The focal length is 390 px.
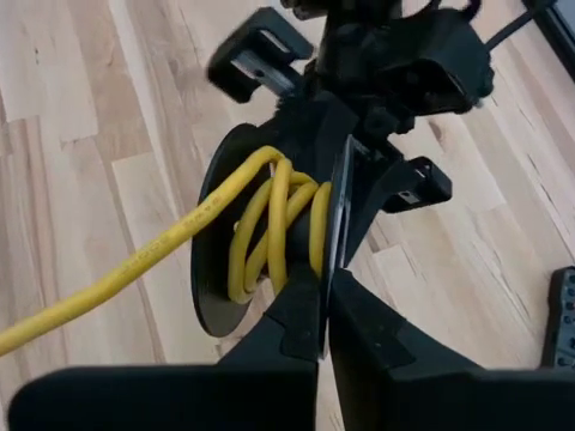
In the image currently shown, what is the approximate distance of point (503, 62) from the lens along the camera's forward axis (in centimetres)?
50.4

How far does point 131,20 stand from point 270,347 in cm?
49.8

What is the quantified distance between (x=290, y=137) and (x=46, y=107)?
0.330m

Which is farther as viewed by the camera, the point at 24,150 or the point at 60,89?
the point at 60,89

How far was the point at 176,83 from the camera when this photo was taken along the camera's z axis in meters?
0.436

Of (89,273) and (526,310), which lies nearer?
(89,273)

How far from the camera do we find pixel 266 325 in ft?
0.233

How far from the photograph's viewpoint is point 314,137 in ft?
0.681

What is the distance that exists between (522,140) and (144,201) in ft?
1.459

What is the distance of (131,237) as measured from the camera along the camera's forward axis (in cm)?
37.8

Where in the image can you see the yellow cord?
[276, 228]

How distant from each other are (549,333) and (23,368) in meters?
0.501

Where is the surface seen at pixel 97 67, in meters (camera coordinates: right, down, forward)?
(-0.211, -0.165, 0.430)

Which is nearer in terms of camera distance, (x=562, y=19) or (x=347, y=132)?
(x=347, y=132)

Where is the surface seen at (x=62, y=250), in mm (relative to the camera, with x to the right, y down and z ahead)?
(-213, 34, 366)

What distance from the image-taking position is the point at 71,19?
17.52 inches

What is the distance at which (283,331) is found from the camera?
68 mm

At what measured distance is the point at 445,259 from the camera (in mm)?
412
